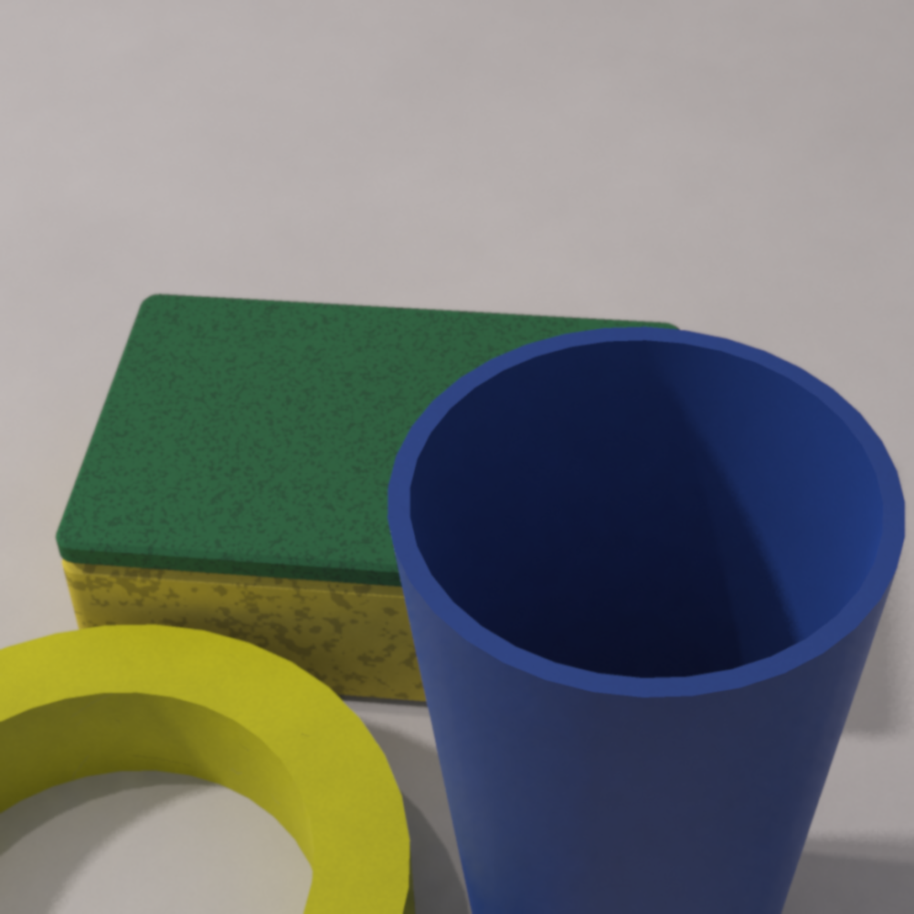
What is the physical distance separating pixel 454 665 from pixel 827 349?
226 mm

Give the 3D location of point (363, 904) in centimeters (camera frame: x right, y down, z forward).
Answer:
(-1.6, 7.5, 32.5)

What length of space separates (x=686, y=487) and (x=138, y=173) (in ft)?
0.842

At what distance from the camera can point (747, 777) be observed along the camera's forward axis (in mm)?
258

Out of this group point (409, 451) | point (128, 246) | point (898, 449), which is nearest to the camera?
point (409, 451)

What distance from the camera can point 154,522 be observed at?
367 millimetres

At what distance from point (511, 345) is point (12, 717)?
0.124 meters

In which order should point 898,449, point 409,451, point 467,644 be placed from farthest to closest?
point 898,449 > point 409,451 > point 467,644

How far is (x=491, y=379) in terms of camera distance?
0.282 m

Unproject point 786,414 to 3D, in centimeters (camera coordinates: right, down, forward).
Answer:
(4.8, -0.6, 28.4)

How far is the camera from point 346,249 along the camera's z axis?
489 millimetres

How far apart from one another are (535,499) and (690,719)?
0.217 feet

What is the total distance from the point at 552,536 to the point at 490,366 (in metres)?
0.037

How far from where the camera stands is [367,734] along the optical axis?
1.149 ft

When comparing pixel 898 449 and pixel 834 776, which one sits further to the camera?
pixel 898 449

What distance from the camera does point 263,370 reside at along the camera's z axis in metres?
0.397

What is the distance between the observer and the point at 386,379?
39.4 centimetres

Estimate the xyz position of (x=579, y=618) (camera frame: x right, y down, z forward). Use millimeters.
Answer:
(20, 27, 321)

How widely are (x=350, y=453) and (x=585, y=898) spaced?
123mm

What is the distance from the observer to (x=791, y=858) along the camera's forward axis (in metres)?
0.293

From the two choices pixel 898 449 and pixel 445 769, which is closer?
pixel 445 769

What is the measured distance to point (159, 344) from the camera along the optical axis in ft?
1.324
